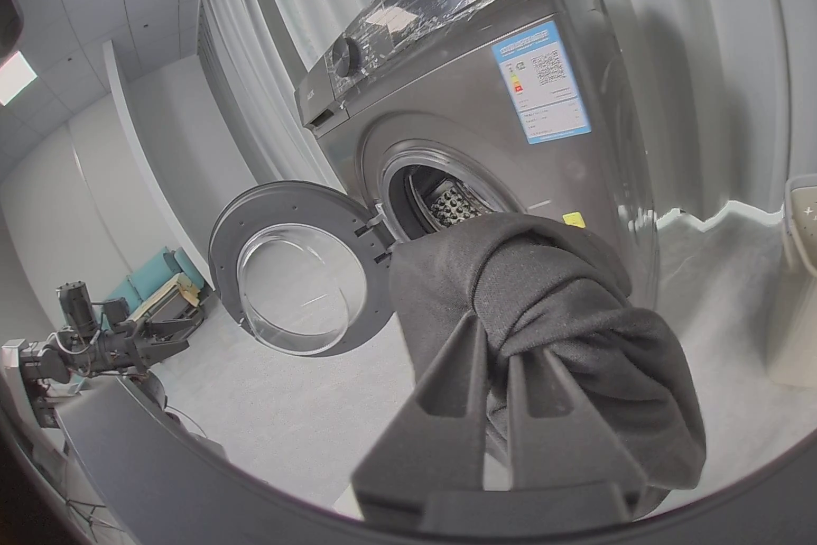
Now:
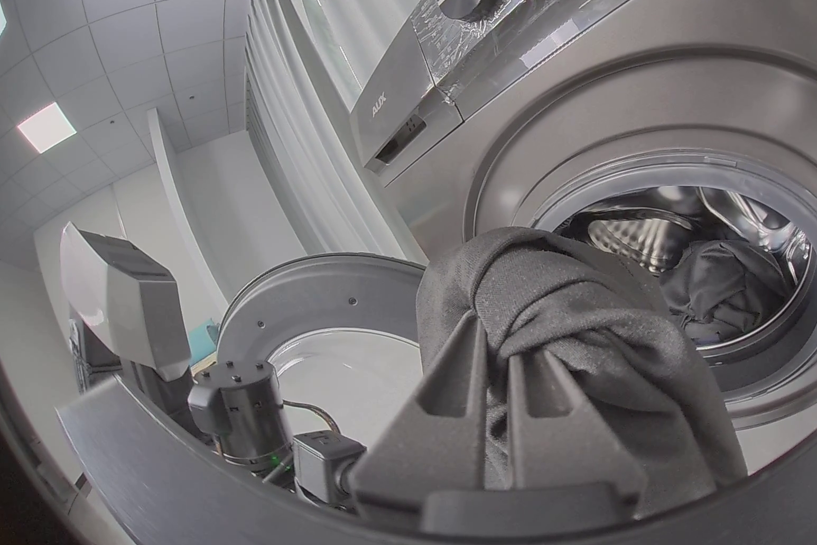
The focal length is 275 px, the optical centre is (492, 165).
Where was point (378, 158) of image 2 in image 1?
[312, 123]
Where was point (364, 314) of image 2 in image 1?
[301, 215]
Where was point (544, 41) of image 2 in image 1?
[378, 91]
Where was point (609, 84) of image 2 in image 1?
[402, 117]
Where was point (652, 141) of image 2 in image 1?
[421, 144]
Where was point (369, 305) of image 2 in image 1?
[303, 210]
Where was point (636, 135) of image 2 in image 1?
[415, 140]
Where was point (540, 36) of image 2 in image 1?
[376, 89]
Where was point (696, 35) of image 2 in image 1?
[426, 107]
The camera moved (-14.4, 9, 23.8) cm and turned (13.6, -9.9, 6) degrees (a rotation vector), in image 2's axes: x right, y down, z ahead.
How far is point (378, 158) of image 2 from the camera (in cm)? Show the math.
Match in image 1: (312, 123)
Lens distortion: too large to triangulate
Depth ≈ 35.5 cm
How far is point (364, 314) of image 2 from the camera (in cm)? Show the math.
Match in image 1: (301, 215)
Lens distortion: too large to triangulate
Depth ≈ 27.4 cm
